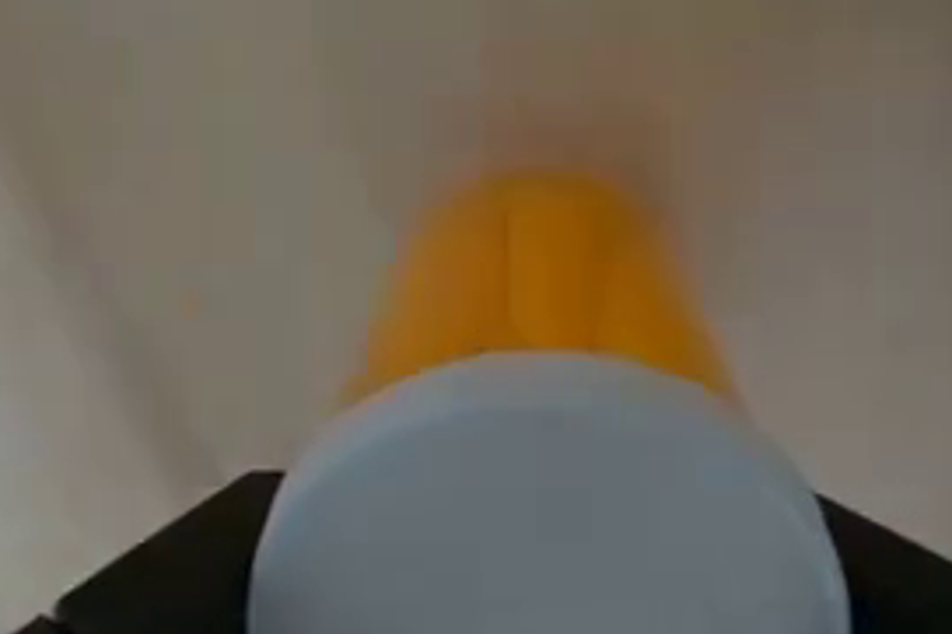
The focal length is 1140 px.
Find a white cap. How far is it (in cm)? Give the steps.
Pixel: (547, 611)
Opposite edges: (250, 612), (845, 612)
Apparent size = 845 − 250 = 595 px
Actual size ≈ 4.1 cm
Depth = focal length × actual size / apparent size = 1140 × 4.1 / 595 = 7.9 cm
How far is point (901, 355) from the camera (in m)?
0.153
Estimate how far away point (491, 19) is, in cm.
13.6
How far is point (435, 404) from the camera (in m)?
0.075
